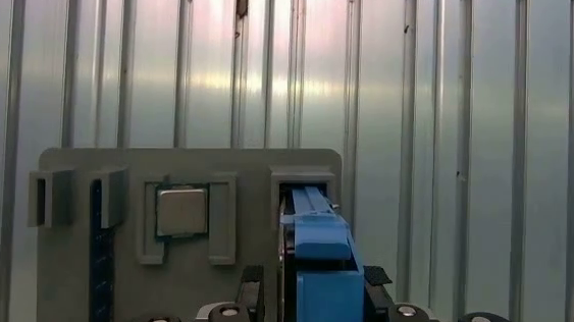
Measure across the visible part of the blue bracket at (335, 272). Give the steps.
Actual size ~ 2.0 cm
Edges: (296, 276), (362, 270)
Size in the image = sqrt((362 - 296)**2 + (276 - 270)**2) = 66 px
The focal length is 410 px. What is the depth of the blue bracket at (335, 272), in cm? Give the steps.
Depth = focal length * actual size / size in the image = 410 * 2.0 / 66 = 12.4 cm
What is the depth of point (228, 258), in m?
0.263
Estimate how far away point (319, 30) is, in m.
0.287
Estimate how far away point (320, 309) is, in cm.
12.1
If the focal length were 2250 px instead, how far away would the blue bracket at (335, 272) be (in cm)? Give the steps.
Depth = focal length * actual size / size in the image = 2250 * 2.0 / 66 = 68.2 cm
